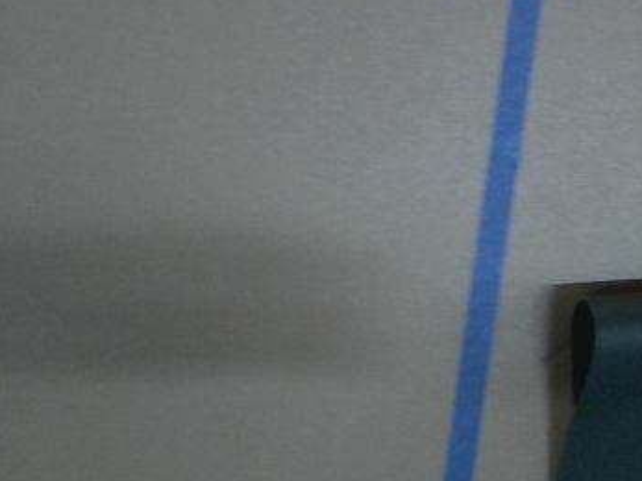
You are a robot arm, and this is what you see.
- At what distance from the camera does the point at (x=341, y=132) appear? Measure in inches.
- 9.6 in
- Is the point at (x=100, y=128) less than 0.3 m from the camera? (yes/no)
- Yes
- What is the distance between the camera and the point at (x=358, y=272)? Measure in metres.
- 0.255 m
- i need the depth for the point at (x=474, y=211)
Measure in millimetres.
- 258 mm
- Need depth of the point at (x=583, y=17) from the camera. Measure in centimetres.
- 25.2 cm
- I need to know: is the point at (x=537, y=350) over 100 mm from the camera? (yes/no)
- Yes
